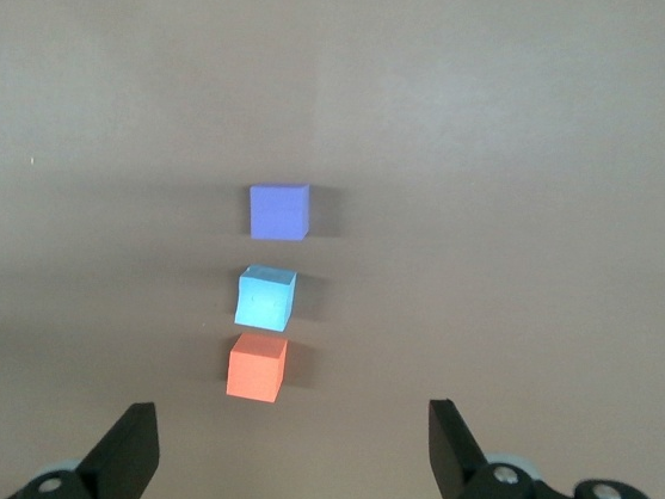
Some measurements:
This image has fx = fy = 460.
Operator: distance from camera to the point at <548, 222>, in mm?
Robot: 559
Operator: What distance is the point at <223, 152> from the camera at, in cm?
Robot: 57.1
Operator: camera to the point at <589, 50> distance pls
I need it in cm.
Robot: 51.2
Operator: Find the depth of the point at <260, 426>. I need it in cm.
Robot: 65.5
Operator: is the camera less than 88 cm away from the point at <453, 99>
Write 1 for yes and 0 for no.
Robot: 1
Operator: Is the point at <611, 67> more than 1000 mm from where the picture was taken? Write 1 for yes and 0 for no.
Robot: 0
